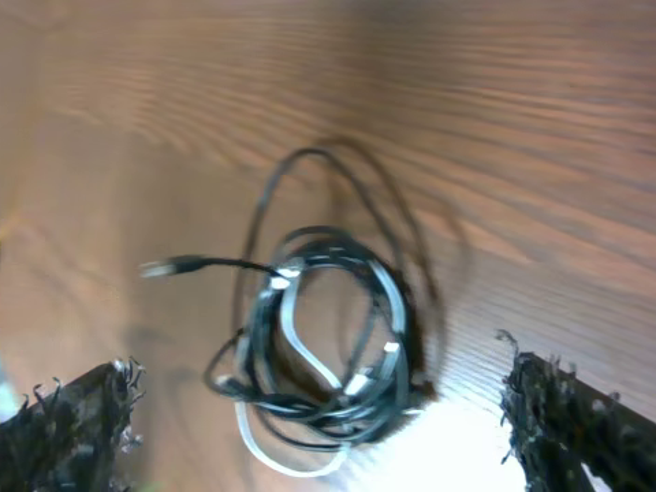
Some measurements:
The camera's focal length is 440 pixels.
Judging by depth only, is pixel <633, 342> nearer to the viewer than pixel <554, 53>?
yes
Does pixel <347, 309> appear closer to the camera than pixel <201, 446> in this picture?
yes
Distance from pixel <554, 53> to pixel <380, 40> (m)?
0.121 meters
